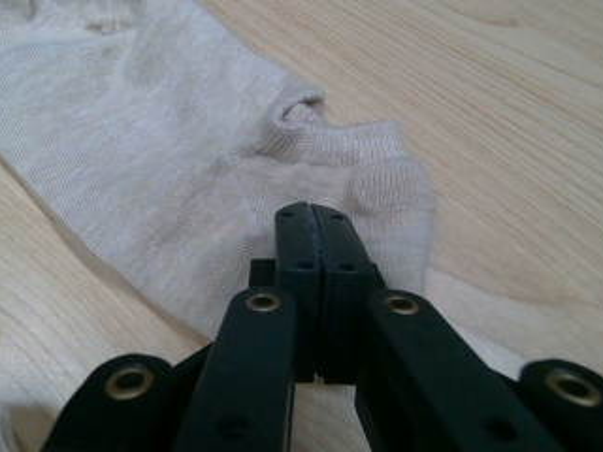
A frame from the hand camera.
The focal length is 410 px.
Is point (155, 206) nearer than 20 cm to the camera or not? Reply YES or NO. YES.
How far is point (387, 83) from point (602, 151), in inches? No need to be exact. 3 in.
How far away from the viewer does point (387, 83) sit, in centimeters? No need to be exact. 15 cm.
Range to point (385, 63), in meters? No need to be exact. 0.15 m.
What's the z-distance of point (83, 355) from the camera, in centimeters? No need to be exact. 10 cm.
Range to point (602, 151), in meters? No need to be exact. 0.15 m.
